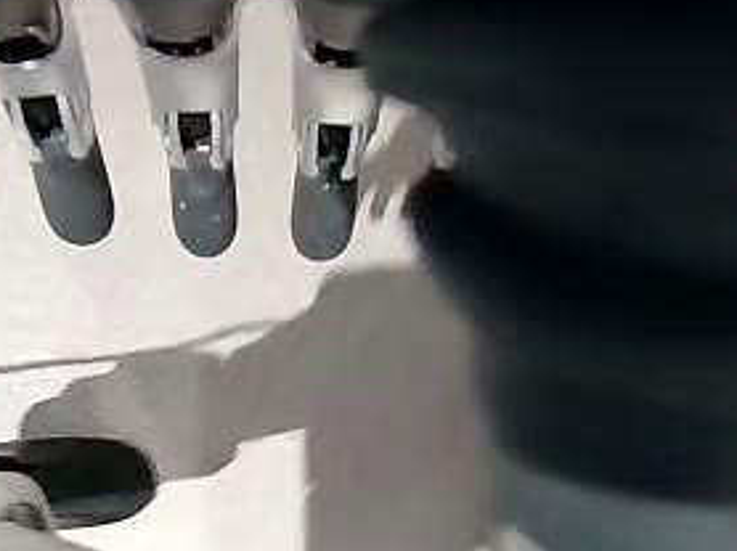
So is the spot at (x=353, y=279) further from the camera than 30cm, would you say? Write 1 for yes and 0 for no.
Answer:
1
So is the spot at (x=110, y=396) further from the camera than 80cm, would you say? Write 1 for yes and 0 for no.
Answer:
0
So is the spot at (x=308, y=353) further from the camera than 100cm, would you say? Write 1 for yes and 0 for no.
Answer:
0
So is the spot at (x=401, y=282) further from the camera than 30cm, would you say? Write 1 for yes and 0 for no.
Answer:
1
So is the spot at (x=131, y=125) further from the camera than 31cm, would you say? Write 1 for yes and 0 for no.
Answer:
1
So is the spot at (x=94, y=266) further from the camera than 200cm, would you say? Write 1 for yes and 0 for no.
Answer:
0
